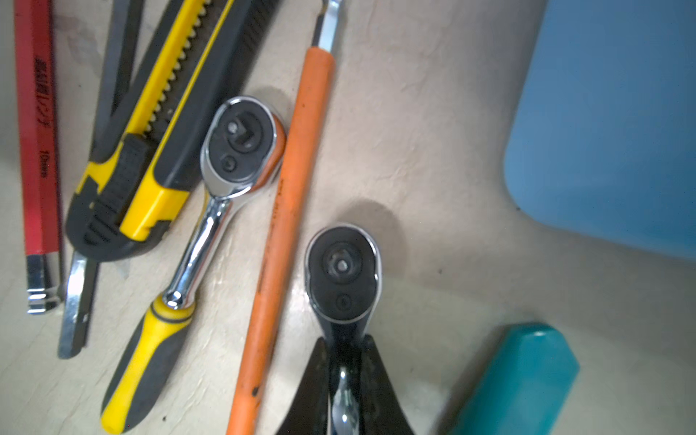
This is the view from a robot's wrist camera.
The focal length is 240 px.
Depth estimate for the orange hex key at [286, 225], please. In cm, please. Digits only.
9.2
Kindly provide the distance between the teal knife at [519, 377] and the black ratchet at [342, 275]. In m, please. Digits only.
0.069
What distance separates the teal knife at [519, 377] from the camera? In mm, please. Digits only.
84
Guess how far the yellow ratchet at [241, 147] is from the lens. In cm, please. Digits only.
8.8
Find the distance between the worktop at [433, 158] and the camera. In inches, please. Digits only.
3.6
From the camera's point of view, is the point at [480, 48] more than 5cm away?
yes
